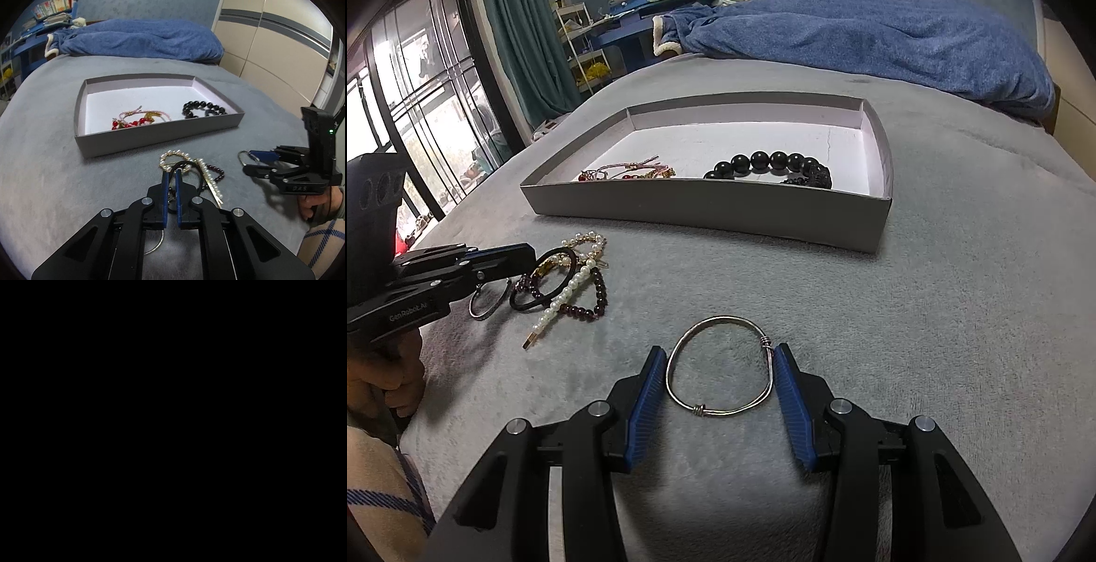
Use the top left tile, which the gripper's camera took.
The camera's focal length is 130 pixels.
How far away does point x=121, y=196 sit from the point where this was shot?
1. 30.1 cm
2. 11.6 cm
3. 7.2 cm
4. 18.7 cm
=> 2
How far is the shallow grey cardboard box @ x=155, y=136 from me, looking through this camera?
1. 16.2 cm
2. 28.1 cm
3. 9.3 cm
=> 1
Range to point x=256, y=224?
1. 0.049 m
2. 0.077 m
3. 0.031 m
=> 1
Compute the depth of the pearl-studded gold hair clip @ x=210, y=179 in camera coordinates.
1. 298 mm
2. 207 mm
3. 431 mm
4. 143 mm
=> 4
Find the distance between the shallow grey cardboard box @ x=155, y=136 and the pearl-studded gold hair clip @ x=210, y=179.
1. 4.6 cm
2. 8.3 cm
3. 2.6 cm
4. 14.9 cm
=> 2
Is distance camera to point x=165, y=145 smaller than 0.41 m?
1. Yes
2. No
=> 1
